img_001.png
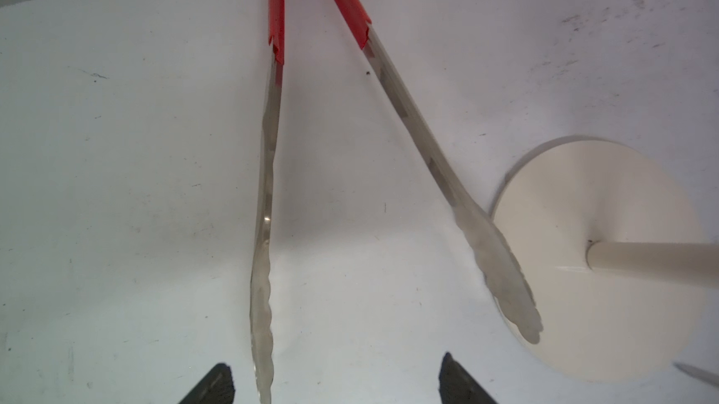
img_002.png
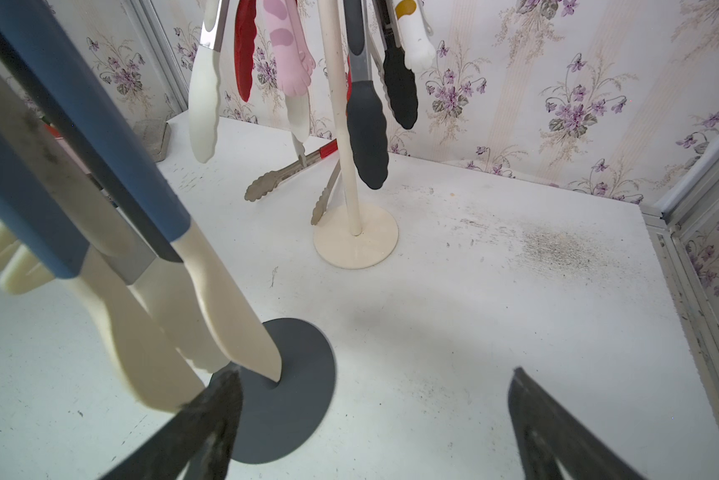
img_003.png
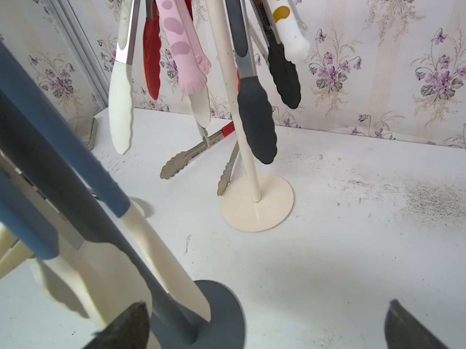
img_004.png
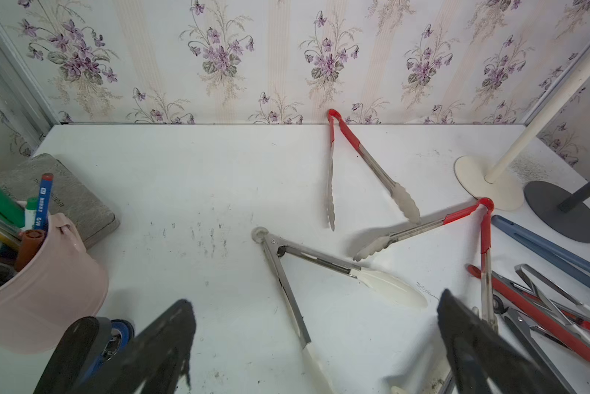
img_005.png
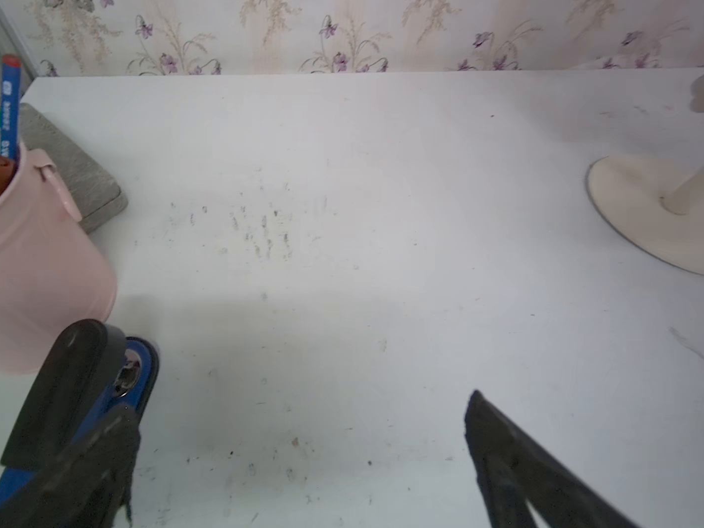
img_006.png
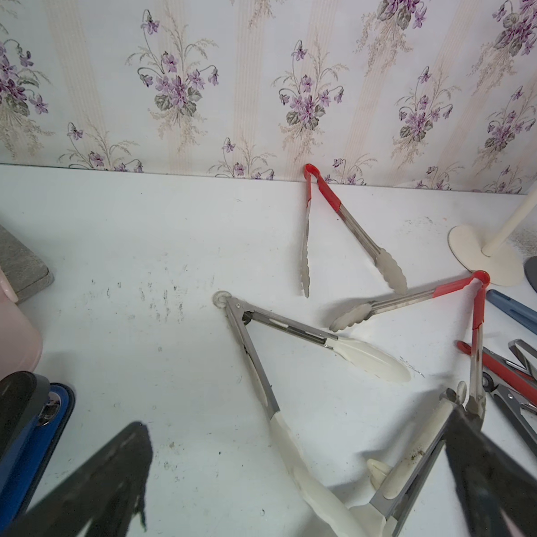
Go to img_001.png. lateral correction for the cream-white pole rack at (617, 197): right
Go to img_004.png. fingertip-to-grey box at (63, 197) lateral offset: 13 inches to the left
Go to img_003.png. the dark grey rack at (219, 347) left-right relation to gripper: left
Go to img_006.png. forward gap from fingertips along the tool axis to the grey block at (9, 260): 9 inches
